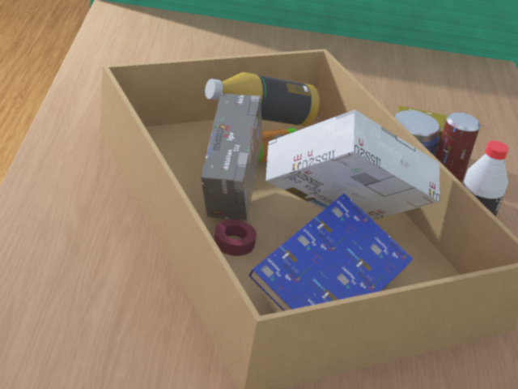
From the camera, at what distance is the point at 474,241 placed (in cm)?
124.9

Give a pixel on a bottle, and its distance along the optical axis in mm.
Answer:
(273,96), 1375 mm

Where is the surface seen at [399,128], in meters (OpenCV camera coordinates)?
(0.216, -0.101, 1.382)

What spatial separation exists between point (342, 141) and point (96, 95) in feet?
1.917

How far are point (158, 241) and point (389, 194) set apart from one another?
329 millimetres

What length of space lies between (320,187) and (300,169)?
0.061m

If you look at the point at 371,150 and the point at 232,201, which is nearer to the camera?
the point at 371,150

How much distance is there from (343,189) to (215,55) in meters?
0.621

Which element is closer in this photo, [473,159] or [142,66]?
[142,66]

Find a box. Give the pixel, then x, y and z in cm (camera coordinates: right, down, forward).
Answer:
(354, 166), at (12.4, -3.6, 116.9)

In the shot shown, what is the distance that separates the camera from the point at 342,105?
1529 mm

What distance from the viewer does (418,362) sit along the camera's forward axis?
1.134 meters

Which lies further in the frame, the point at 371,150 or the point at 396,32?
the point at 396,32

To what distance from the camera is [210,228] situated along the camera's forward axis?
1298 mm

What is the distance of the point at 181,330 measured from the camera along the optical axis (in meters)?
1.123

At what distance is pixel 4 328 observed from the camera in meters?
1.083

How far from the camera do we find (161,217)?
1.237 m

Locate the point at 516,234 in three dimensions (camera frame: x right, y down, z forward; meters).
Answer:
(0.401, 0.062, 1.398)

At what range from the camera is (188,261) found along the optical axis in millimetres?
1159
